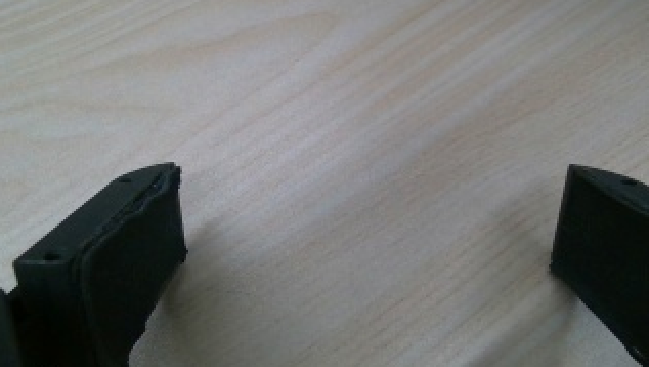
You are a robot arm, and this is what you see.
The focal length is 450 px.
ok so point column 242, row 181 and point column 93, row 33, which one is further away from the camera in this shot
Point column 93, row 33.
Quick one: depth of point column 402, row 99? Round it.
5 in.
Please give distance of point column 625, row 37 from point column 242, row 181. Round it.
5 in.
How far does the camera sit from point column 615, row 111? Round it.
5 in.
need distance point column 402, row 99 to point column 590, row 5
Round it.
3 in.
Work out how far point column 615, row 111 is from point column 218, row 66. Round it.
4 in.
In this picture, how far from the camera is point column 590, row 5? Round it.
5 in.
Looking at this photo, what's the depth of point column 625, row 37? Round it.
5 in.
